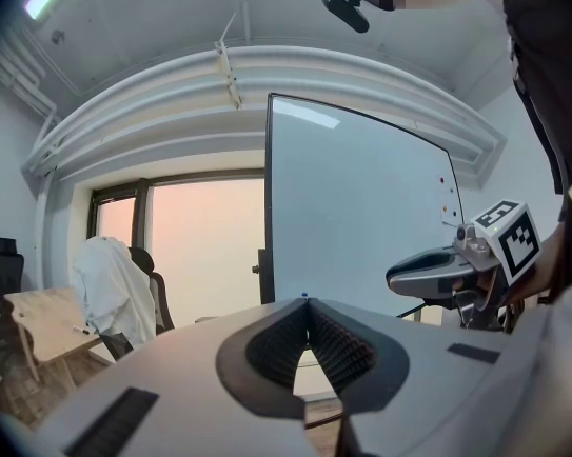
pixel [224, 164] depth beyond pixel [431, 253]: 1.009 m
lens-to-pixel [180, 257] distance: 1.237 m
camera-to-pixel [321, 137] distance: 0.513 m
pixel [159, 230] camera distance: 1.246 m
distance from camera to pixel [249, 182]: 1.336 m
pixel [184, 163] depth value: 1.079 m
